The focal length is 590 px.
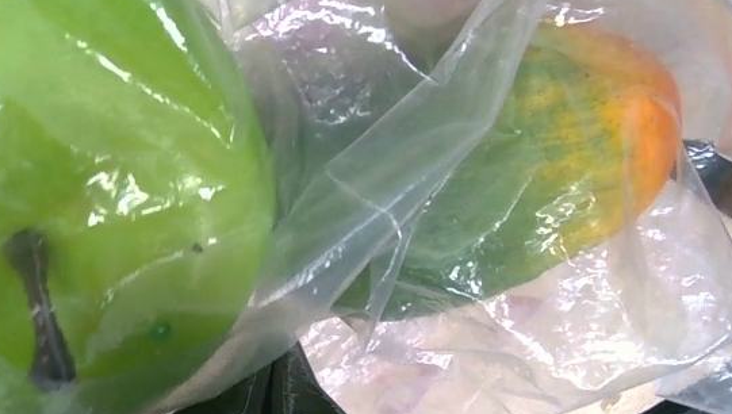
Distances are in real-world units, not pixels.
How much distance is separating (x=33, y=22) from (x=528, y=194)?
0.111 meters

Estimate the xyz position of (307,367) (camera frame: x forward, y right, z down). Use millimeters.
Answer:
(113, -12, 32)

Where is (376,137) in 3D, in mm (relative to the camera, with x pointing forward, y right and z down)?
(139, 2, -16)

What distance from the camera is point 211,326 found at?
10.9 centimetres

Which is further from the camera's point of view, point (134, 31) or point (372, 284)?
point (372, 284)

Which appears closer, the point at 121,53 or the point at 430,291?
the point at 121,53

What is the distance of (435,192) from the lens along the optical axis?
0.460ft

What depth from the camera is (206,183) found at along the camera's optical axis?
0.338ft

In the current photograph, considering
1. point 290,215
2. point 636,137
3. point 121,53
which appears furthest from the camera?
point 636,137

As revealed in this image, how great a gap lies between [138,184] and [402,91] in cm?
7.4

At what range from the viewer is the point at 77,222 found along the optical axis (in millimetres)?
93

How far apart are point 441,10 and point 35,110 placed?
0.101 metres

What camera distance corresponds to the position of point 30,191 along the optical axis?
0.294 feet

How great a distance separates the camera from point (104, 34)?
0.094 meters

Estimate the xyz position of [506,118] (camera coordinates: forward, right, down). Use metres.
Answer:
(0.143, 0.033, -0.021)

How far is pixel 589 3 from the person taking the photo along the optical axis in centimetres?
16.8

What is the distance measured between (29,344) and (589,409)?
0.836ft

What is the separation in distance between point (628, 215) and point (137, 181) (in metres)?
0.128

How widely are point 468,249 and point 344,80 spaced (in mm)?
51

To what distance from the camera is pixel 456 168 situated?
14.1 cm

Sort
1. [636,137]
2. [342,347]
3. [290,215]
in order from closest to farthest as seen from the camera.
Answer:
[290,215] → [636,137] → [342,347]

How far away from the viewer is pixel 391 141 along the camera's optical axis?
13.8cm

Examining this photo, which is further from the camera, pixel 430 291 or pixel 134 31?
pixel 430 291
